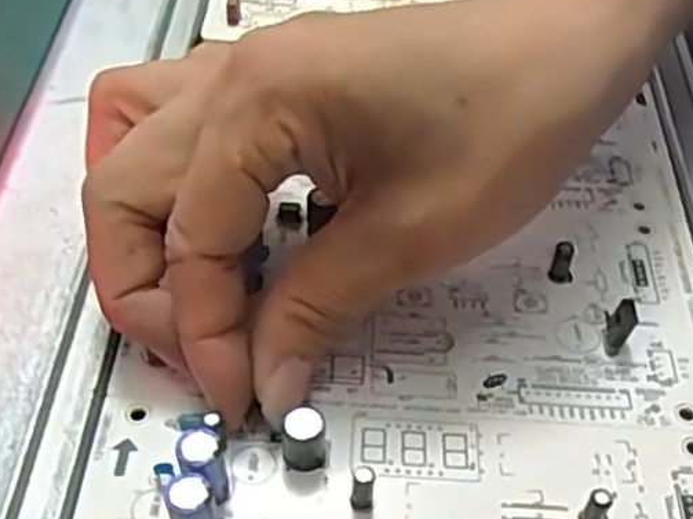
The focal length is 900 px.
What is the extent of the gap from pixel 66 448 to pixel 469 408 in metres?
0.10

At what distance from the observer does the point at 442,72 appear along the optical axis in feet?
0.64

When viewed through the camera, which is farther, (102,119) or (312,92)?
(102,119)

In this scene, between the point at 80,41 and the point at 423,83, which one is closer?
the point at 423,83

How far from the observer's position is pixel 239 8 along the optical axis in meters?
0.34

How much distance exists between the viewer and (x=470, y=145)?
196 millimetres

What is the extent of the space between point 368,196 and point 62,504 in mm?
97

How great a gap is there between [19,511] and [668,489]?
0.15 metres

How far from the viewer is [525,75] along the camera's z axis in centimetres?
19.8

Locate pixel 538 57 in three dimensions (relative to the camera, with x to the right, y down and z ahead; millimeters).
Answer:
(41, -43, 200)

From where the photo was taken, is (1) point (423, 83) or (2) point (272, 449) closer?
(1) point (423, 83)

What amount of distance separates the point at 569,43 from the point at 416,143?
4.2 centimetres

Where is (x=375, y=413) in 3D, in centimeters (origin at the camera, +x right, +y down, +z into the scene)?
(0.7, 3.9, 22.3)

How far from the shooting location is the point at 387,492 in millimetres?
207

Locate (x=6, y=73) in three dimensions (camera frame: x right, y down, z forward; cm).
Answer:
(-12.0, -6.5, 32.3)

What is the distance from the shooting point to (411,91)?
192mm

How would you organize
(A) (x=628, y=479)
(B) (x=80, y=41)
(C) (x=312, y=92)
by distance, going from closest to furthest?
(C) (x=312, y=92), (A) (x=628, y=479), (B) (x=80, y=41)

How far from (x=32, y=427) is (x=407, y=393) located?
0.299 feet

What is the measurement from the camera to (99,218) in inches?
8.28

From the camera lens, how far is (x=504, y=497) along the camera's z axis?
8.18 inches

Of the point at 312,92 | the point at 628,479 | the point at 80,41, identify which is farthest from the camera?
the point at 80,41

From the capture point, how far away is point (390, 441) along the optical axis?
0.713 ft
